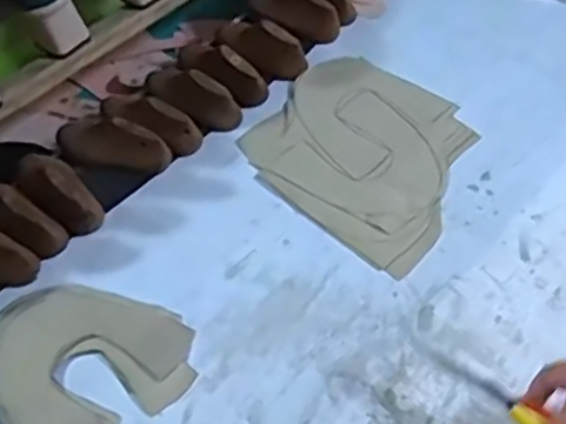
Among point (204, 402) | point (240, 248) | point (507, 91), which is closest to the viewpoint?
point (204, 402)

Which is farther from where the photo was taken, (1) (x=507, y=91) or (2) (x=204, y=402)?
(1) (x=507, y=91)

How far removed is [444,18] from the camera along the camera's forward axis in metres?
0.974

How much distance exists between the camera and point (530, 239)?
2.473ft

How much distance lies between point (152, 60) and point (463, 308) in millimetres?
704

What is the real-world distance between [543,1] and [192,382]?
66.4cm

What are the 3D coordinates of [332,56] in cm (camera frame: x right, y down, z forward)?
(6.2, -19.4, 95.8)

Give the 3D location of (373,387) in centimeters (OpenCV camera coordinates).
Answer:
(8.2, 15.9, 68.6)

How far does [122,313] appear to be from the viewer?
2.505ft

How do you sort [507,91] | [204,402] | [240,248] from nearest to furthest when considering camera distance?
[204,402], [240,248], [507,91]

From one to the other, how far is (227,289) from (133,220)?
0.472 ft

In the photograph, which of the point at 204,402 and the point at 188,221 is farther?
the point at 188,221

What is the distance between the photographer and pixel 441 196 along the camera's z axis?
800mm

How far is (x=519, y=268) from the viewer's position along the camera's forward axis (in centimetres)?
73.7

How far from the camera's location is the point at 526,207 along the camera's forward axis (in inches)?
30.89

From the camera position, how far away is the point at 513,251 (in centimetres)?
74.9

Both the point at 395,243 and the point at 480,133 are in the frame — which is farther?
the point at 480,133

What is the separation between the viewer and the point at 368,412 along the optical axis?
0.670 meters

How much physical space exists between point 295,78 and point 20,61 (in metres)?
0.503

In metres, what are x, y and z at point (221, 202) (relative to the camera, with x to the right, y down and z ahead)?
(-0.066, -0.010, 0.844)

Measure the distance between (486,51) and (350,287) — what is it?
378 mm

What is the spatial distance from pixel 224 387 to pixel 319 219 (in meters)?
0.204

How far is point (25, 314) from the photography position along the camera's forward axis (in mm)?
768
